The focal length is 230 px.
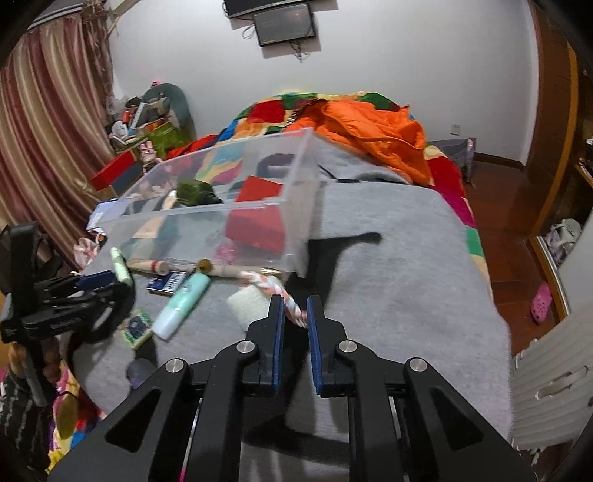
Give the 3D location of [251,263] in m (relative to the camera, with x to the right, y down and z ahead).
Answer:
(-0.036, 0.016, 0.199)

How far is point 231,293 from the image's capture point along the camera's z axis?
0.632ft

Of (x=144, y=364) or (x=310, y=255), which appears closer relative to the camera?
(x=144, y=364)

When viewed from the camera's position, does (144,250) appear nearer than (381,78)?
Yes

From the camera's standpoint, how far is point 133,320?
0.168 metres

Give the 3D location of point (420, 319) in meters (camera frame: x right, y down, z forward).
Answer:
(0.093, 0.053, 0.141)

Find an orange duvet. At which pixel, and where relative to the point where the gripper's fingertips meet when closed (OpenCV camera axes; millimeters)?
(371, 130), offset (167, -282, 292)

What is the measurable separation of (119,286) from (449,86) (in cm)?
206.3

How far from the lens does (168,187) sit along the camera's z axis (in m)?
0.342

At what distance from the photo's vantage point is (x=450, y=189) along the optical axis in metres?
0.513

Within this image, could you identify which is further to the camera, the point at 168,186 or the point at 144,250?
the point at 168,186

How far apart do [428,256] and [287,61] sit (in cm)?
173.6

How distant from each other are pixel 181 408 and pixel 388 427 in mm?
60

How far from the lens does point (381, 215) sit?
21.9 cm

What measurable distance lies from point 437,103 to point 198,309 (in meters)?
1.973

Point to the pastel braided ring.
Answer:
[293,310]

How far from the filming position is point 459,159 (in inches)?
46.44

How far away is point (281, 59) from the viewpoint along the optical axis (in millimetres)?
1257

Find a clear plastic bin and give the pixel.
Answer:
(259, 208)

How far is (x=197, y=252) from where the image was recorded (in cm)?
20.5

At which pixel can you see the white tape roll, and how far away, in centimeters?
(247, 302), 14.3 centimeters
